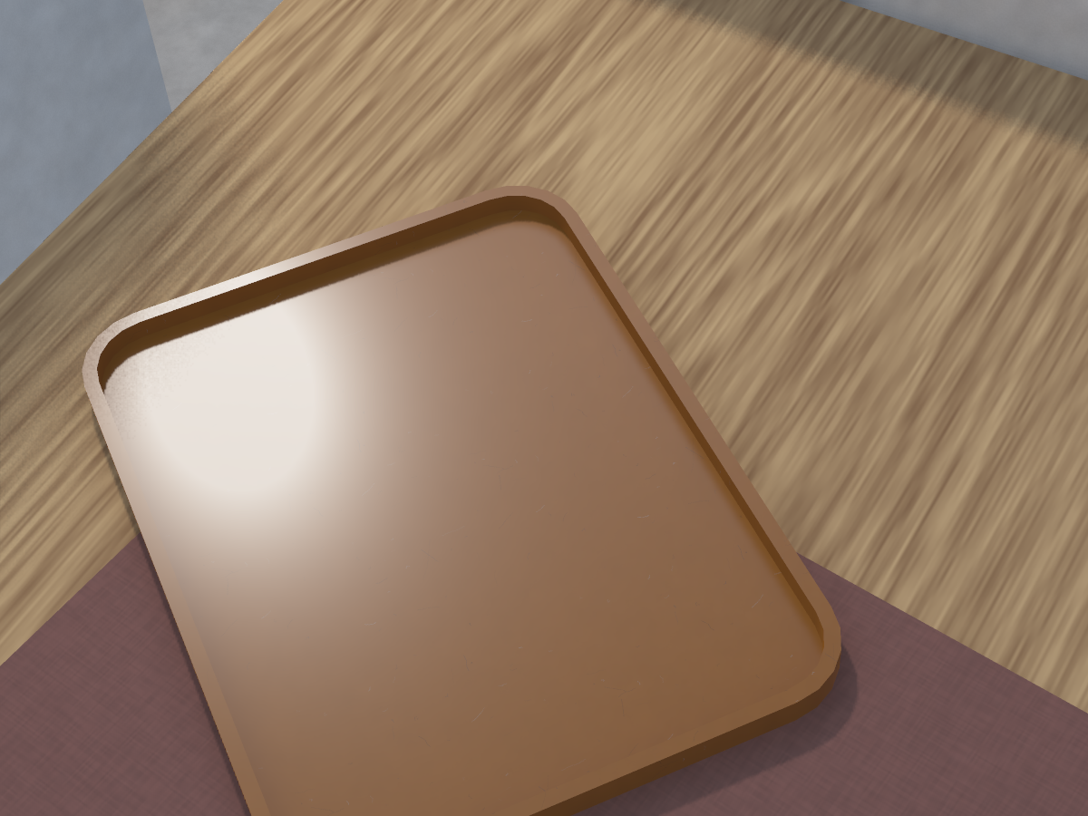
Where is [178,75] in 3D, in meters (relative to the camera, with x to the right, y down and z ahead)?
(-0.416, -0.378, 2.324)

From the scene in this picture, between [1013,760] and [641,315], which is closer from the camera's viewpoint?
[1013,760]

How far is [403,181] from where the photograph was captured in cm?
86.6

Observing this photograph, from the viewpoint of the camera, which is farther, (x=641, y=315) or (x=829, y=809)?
(x=641, y=315)

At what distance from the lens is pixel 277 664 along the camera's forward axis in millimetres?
711

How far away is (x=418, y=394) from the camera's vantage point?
0.785 meters

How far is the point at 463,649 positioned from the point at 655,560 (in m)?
0.077

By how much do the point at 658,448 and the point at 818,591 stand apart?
90mm

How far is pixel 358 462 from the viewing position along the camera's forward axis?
76.6 centimetres

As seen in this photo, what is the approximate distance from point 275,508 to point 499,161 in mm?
200

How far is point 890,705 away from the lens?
0.691 meters

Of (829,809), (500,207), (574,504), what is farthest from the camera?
(500,207)

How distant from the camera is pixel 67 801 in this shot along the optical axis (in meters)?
0.685

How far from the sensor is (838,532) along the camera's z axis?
0.739 meters

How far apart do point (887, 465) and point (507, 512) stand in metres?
0.142

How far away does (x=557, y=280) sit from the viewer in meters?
0.819

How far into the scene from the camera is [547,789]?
26.57 inches

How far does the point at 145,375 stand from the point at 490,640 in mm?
187

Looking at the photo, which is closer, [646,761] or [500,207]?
[646,761]

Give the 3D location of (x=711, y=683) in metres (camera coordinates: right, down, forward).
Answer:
(0.057, 0.094, 0.697)

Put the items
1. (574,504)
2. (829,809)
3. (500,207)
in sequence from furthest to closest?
(500,207) > (574,504) > (829,809)

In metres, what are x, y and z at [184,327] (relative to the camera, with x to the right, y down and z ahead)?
(-0.143, -0.032, 0.814)

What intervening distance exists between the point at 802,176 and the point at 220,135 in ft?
0.828
